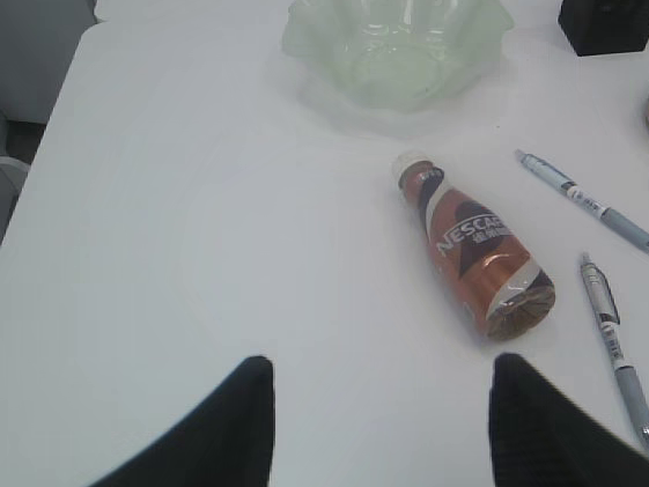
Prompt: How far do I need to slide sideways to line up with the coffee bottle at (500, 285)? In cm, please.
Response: 7.7 centimeters right

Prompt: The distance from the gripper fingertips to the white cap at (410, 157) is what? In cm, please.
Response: 34.7 centimeters

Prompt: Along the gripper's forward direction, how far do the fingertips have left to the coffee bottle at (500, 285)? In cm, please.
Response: 22.4 centimeters

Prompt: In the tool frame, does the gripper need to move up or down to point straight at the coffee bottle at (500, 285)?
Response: down

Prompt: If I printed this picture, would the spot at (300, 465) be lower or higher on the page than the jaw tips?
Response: lower

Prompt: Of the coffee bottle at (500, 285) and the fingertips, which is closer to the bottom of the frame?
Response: the fingertips

